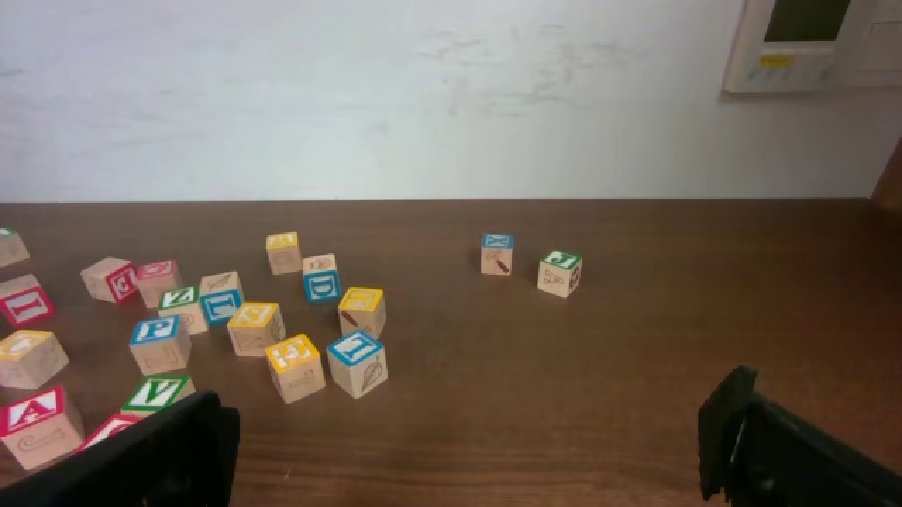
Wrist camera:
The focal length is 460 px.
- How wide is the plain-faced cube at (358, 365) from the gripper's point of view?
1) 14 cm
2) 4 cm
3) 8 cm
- 2
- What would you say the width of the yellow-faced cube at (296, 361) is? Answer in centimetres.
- 3 cm
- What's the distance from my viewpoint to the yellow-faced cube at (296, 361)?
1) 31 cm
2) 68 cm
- 1
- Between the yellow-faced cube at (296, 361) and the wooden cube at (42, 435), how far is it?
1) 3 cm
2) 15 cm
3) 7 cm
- 2
